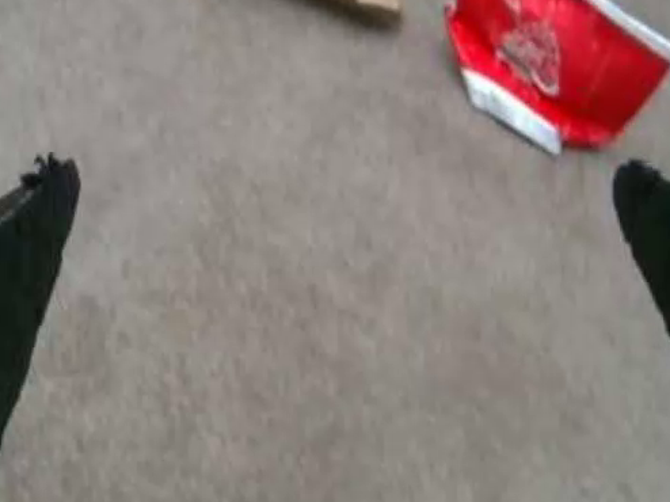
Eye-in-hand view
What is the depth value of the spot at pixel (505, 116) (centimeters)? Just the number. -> 48.7
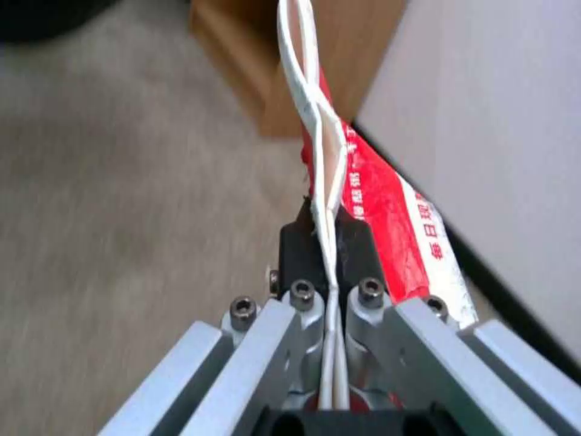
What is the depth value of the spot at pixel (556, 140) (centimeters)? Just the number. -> 53.8
